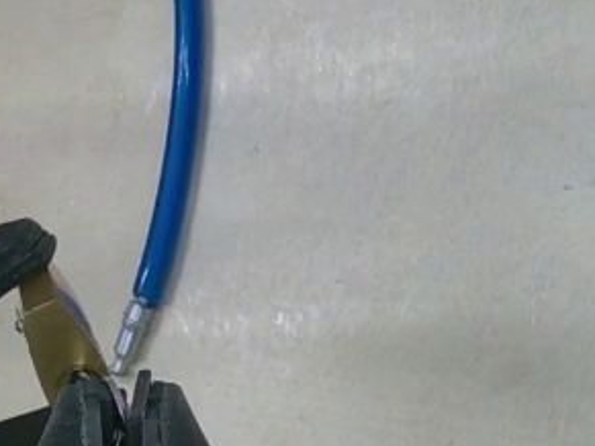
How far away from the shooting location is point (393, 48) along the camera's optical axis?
35.1cm

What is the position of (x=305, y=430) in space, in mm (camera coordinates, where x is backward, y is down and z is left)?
(-340, 78, -2)

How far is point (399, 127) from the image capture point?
1.133ft

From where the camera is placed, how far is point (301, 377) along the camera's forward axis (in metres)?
0.344

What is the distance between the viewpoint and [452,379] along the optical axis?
1.064ft

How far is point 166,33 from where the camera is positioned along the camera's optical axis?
0.389 metres

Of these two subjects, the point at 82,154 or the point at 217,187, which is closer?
the point at 217,187

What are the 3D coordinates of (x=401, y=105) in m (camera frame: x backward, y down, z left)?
(-0.346, -0.044, -0.037)

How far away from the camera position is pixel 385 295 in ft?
1.105

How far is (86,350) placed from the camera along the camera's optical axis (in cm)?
16.2

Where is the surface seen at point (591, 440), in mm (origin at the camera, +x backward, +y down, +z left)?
(-306, 71, -93)

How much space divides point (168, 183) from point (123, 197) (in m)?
0.029

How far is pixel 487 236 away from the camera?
12.91 inches

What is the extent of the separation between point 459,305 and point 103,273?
0.497 feet

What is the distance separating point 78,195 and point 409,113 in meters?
0.150

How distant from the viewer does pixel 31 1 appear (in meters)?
0.420

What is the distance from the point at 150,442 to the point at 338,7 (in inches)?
11.04

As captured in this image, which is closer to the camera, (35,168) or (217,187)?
(217,187)

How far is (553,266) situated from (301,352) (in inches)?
3.72

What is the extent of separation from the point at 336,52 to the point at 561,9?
0.082 m
